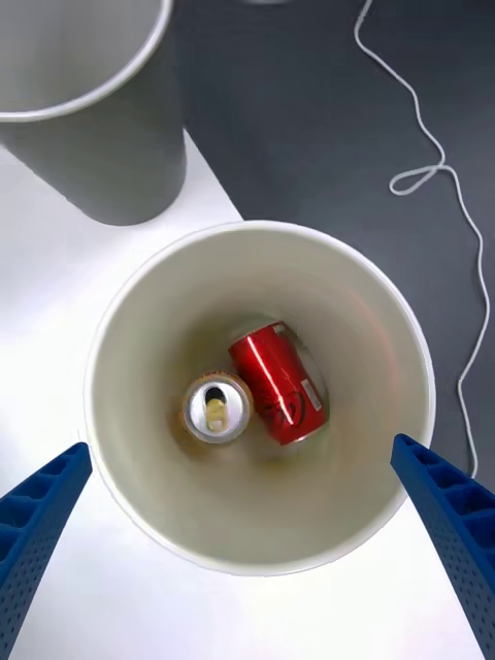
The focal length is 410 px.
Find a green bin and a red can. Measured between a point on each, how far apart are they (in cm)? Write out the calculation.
Green bin: at (133, 339), depth ~ 28.5 cm
Red can: at (276, 384), depth ~ 40.3 cm
Difference across the image ~ 11.9 cm
Depth difference = 40.3 - 28.5 = 11.8 cm
Total distance = sqrt(difference across the image**2 + depth difference**2) = sqrt(11.9**2 + 11.8**2) = 16.8 cm
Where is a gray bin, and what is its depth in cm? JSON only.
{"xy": [92, 133], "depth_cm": 31.6}
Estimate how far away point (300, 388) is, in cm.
40.4
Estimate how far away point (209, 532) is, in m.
0.25
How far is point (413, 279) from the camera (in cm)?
125.3
